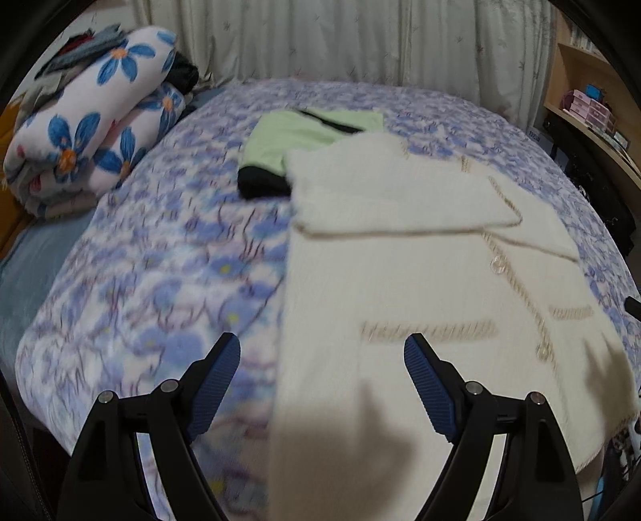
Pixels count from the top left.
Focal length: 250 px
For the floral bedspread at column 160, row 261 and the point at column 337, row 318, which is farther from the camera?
the floral bedspread at column 160, row 261

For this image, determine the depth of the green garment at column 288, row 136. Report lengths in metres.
about 0.431 metres

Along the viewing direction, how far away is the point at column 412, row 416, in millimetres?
about 163 millimetres

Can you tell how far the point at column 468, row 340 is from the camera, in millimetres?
about 204 millimetres

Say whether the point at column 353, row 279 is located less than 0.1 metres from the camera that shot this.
no

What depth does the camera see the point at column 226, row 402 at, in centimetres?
about 17.9 centimetres

